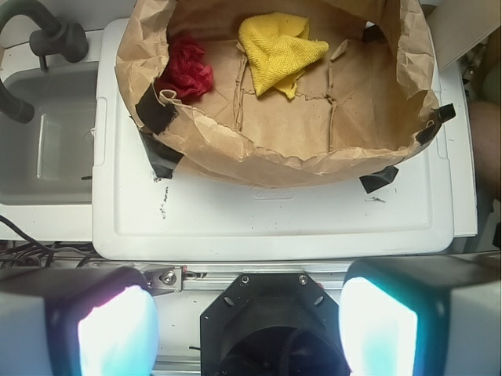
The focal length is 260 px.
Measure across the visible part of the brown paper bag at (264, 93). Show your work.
Actual size ≈ 24.8 cm
Opposite edges: (121, 93), (433, 93)
Size in the image = 433 - 121 = 312 px
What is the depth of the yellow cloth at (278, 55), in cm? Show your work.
Actual size ≈ 9.1 cm
Opposite edges: (249, 65), (324, 41)
Size in the image = sqrt((324 - 249)^2 + (65 - 41)^2) = 79 px
Depth = focal length * actual size / size in the image = 260 * 9.1 / 79 = 29.9 cm
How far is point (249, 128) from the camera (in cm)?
30.5
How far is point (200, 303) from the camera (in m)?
0.29
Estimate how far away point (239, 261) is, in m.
0.30
